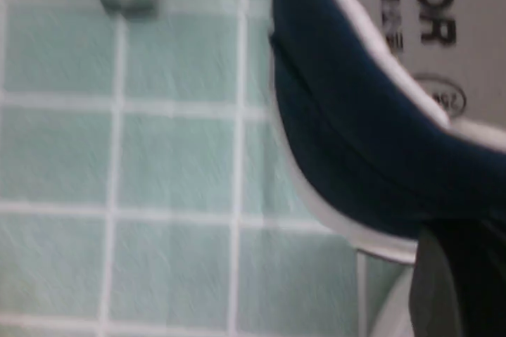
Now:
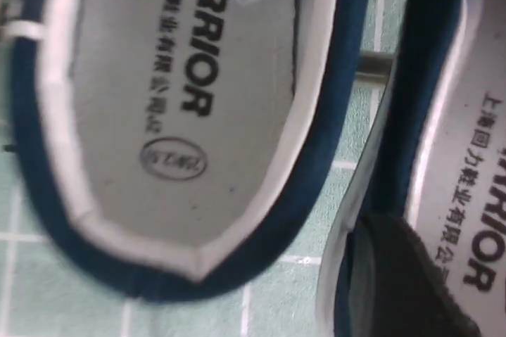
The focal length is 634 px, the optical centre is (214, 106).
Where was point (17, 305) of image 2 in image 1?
[134, 194]
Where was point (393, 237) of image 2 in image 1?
on the gripper
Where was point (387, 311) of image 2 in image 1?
on the gripper
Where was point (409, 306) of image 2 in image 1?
on the gripper
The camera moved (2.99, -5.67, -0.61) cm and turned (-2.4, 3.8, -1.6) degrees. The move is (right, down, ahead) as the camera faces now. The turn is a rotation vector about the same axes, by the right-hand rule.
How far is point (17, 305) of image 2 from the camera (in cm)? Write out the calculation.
In image 1: (134, 194)
Lens distortion: small
With the camera's turn undone = (134, 194) rotated by (2.4, -3.8, 1.6) degrees = (89, 165)
Disparity in y = 165 - 305 = -140 px
Pixels from centre = 165 - 106 = 59 px
Depth = (focal length × move down - pixels from centre × move ahead) / disparity = (634 × (-5.67) - 59 × (-0.61)) / (-140) = (-3594.78 - (-35.99)) / (-140) = -3558.79 / (-140) = 25.4 cm
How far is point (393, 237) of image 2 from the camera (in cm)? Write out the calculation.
In image 1: it moves with the camera, so can't triangulate
Estimated depth ≈ 10.4 cm
